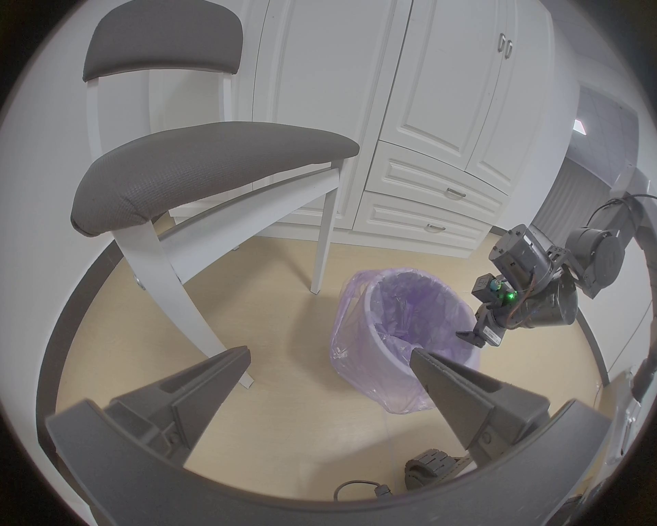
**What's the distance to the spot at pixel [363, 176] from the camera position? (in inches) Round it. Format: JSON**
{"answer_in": 23}

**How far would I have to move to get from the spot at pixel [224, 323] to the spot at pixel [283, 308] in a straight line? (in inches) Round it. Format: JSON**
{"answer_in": 7}

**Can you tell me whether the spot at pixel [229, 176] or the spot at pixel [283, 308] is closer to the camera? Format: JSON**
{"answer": "spot at pixel [229, 176]"}

